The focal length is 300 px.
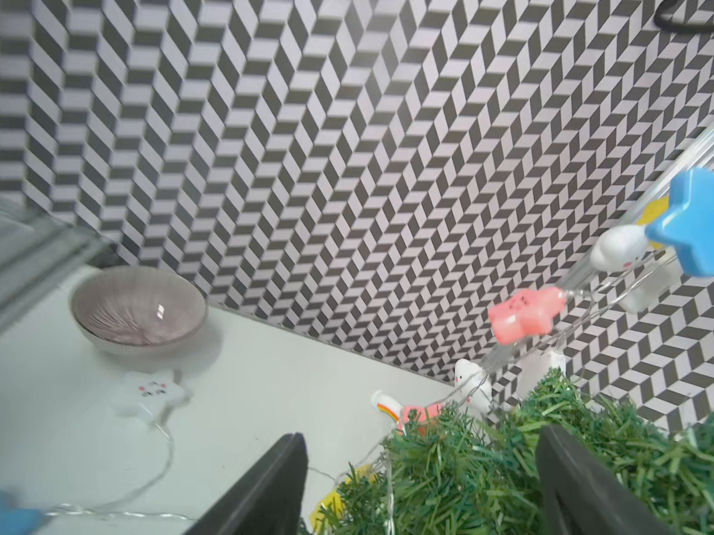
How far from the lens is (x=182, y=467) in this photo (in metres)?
0.33

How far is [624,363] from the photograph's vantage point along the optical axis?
1.591 feet

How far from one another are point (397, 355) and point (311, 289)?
0.873ft

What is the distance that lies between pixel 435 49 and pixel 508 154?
0.19 meters

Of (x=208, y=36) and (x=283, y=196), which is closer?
(x=208, y=36)

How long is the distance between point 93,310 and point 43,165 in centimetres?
21.8

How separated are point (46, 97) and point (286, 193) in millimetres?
293

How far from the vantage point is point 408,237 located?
1.759 feet

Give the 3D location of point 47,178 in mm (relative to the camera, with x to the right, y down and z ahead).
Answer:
(-424, -115, 463)

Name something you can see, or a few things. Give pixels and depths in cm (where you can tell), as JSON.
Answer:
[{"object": "grey bowl", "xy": [137, 308], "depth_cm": 43.4}, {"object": "blue star", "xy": [712, 222]}]

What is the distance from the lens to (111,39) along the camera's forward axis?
383 mm

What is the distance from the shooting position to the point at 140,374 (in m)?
0.38

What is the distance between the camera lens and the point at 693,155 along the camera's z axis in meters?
0.47

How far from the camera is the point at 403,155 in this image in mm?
463

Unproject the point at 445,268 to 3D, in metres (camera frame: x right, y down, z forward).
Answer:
(0.178, 0.003, 0.579)

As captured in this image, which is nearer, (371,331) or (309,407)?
(309,407)

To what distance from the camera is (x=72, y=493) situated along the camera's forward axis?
0.28 m

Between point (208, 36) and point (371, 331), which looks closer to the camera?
point (208, 36)
